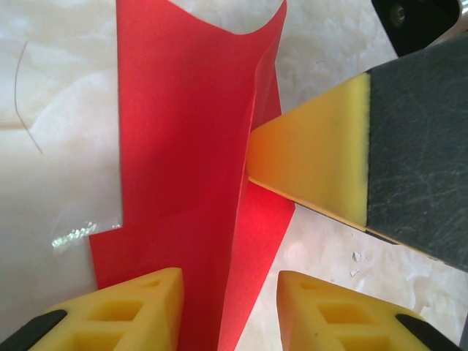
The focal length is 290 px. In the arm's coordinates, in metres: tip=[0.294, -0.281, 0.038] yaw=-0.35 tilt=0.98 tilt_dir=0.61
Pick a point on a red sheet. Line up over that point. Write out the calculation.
Red sheet: at (197, 82)
Spot straight below the gripper: (194, 279)
Offset right in the picture ~ -0.003 m
Offset up in the picture ~ 0.085 m
Picture right, in the arm's axes = (cos(yaw), sin(yaw)) = (cos(-0.35), sin(-0.35)) = (0.939, -0.343)
Picture up, in the arm's axes = (-sin(yaw), cos(yaw)) = (0.343, 0.939)
Move = offset right * picture right + offset up * picture up = -0.003 * (0.939, -0.343) + 0.085 * (0.343, 0.939) = (0.026, 0.081) m
Target = tip + move = (0.294, -0.281) + (0.026, 0.081) = (0.320, -0.200) m
Distance to move = sqrt(0.026**2 + 0.081**2) = 0.085 m
Lined up to begin with (within 0.02 m)? 0.085 >= 0.02, so no
